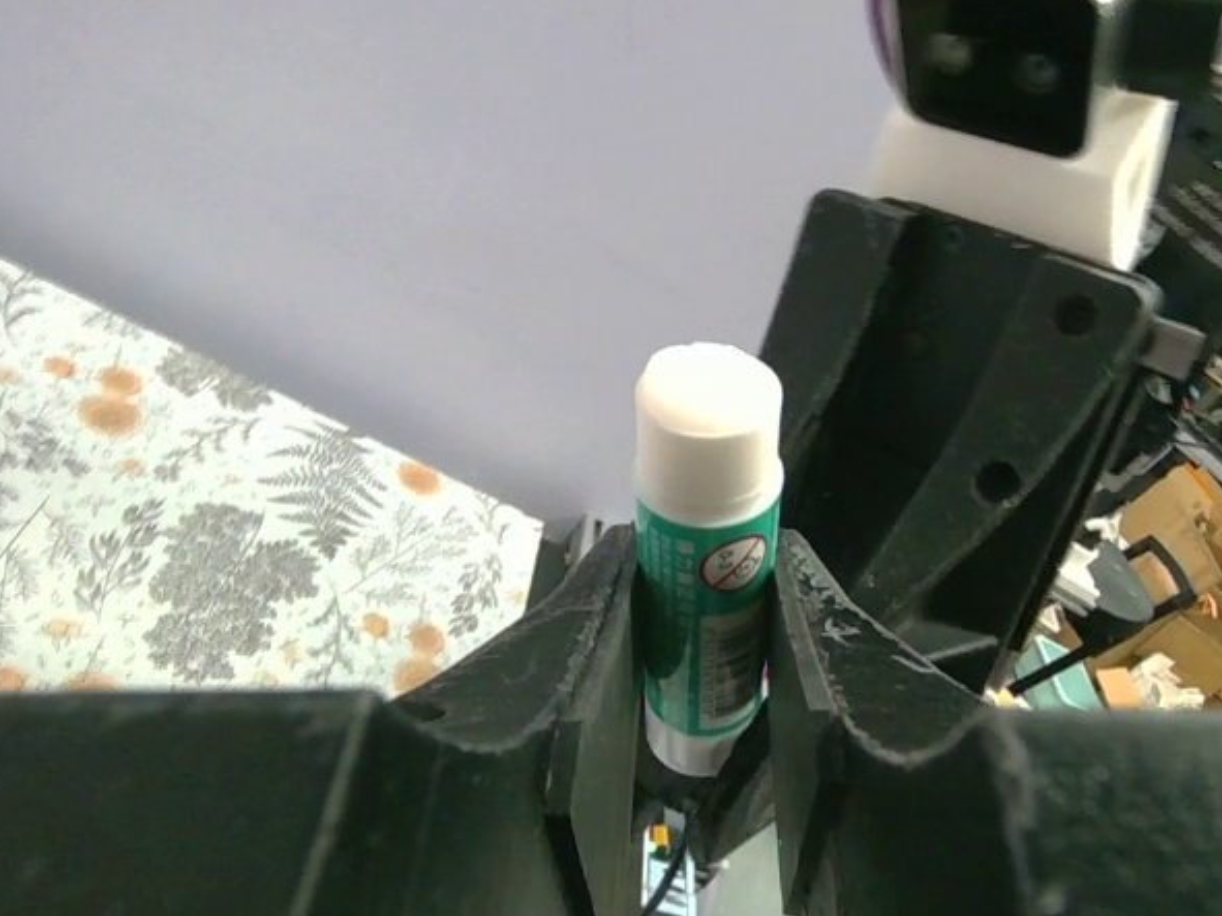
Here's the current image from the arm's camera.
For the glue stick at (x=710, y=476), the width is 1.8 cm.
